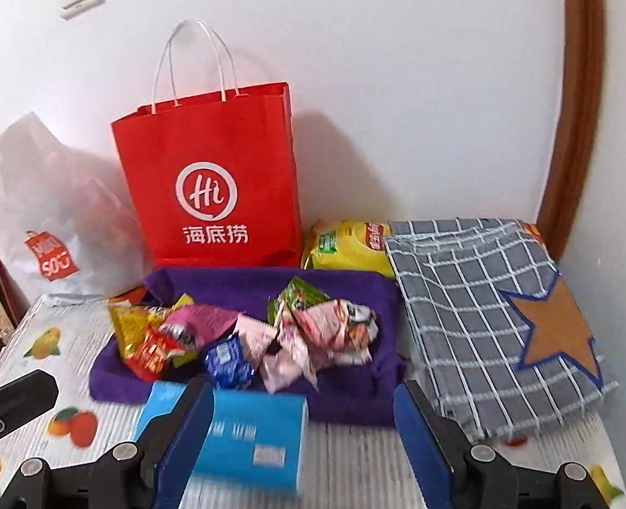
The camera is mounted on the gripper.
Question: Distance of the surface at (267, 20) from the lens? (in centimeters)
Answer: 40.2 centimeters

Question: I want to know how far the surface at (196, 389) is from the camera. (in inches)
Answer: 4.0 inches

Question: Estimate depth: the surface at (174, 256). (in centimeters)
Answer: 48.3 centimeters

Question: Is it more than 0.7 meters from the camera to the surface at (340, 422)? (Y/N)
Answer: N

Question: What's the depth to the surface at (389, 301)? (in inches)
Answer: 16.3 inches

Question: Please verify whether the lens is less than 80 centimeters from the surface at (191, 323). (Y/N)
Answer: Y

